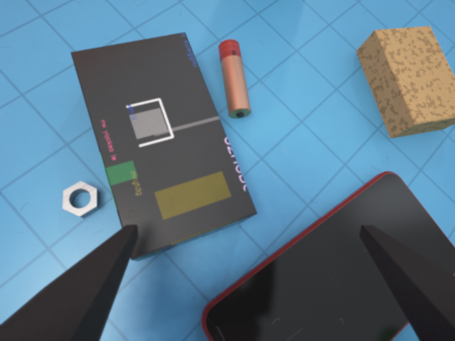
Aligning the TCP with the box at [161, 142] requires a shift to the left.
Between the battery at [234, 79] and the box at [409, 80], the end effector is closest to the battery.
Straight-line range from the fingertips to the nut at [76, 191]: 97 mm.
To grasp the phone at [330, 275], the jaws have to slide right.
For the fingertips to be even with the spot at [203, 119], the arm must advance 54 mm.
